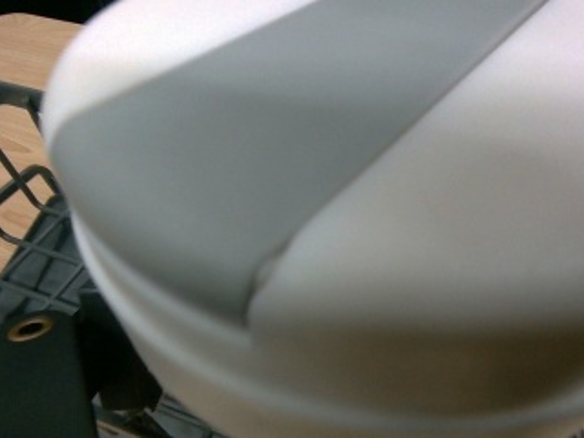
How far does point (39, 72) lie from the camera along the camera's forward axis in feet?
1.247

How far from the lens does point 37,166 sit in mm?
193

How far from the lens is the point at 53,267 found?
0.637ft

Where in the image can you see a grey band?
(287, 117)

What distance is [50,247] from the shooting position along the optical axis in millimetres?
195

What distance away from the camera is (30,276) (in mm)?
193
